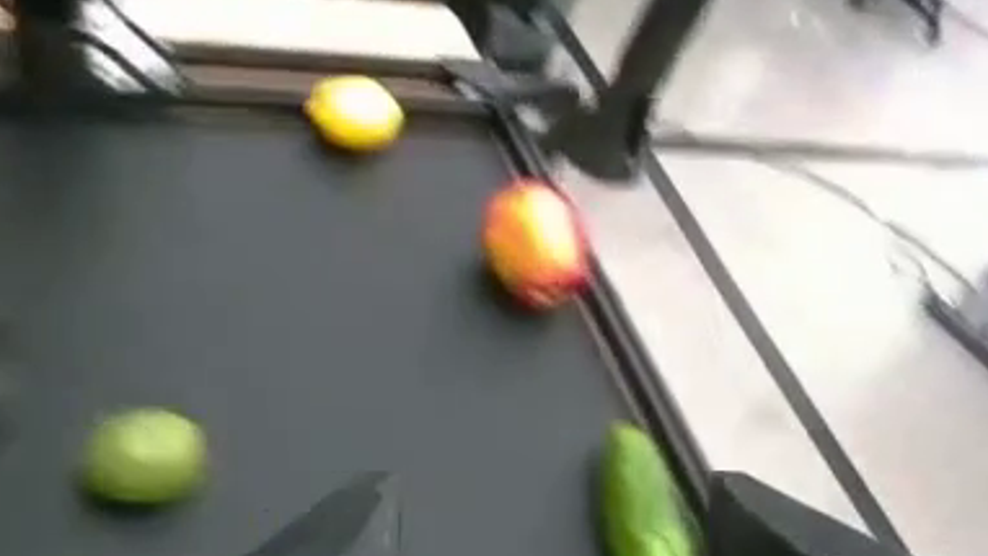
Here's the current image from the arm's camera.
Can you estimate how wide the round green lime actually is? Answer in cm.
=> Roughly 6.0 cm
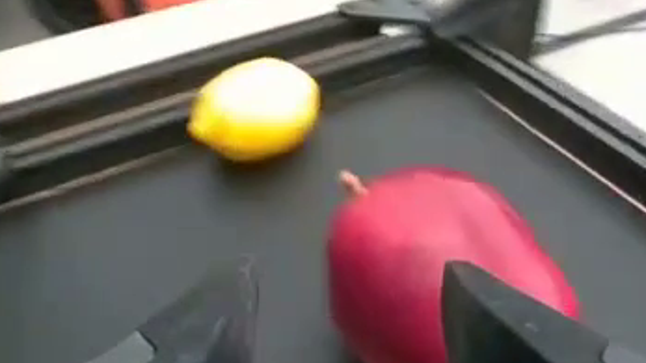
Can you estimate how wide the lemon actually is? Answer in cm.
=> Roughly 5.8 cm
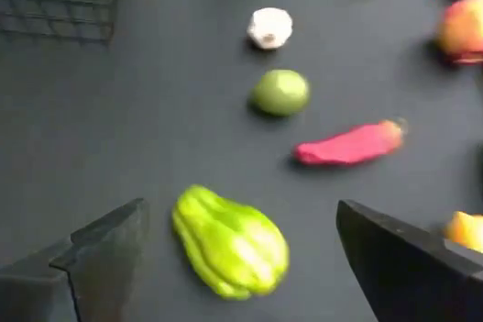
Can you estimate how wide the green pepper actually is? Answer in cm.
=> Roughly 6.8 cm
